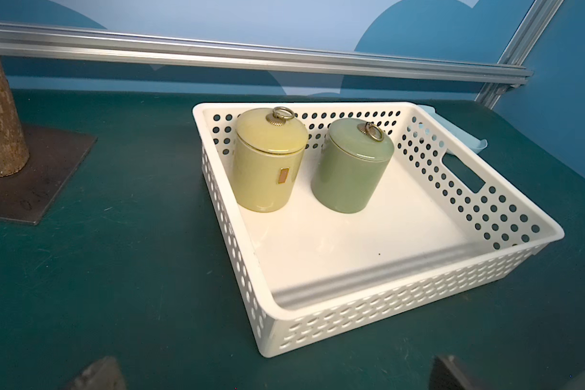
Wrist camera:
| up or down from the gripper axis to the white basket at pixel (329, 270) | Down. |
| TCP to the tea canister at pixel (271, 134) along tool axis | 0.246m. |
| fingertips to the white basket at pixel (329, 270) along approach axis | 0.192m. |
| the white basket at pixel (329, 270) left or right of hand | Right. |
